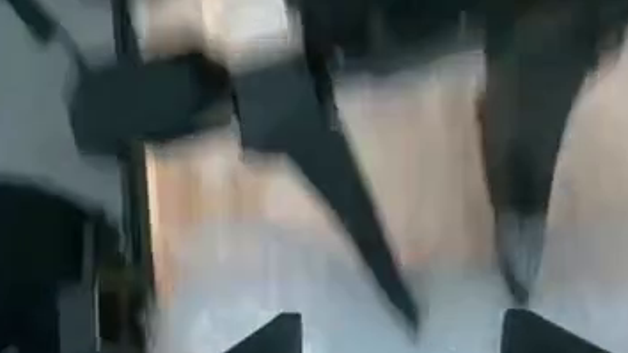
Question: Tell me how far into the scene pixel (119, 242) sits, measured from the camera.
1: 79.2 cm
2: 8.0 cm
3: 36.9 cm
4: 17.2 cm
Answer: 3

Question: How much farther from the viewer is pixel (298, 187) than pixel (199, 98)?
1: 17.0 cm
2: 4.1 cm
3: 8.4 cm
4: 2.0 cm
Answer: 1

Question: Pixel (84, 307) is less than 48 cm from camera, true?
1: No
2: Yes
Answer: 2

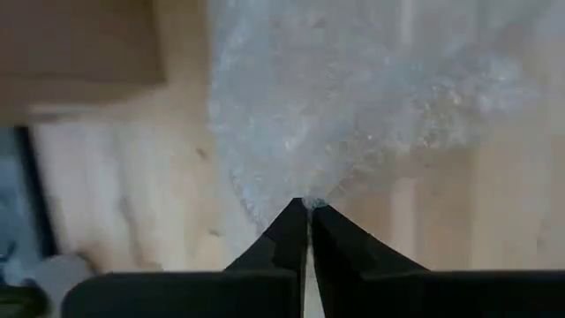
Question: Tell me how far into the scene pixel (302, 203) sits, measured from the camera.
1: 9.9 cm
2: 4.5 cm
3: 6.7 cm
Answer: 1

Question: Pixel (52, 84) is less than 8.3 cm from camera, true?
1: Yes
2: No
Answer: 2

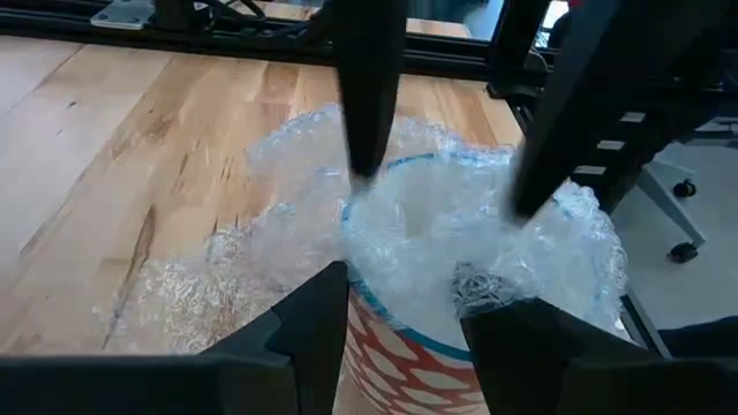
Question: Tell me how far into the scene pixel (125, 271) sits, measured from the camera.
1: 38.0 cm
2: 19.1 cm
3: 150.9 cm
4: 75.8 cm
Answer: 2

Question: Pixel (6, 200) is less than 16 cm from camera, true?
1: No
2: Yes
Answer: 1

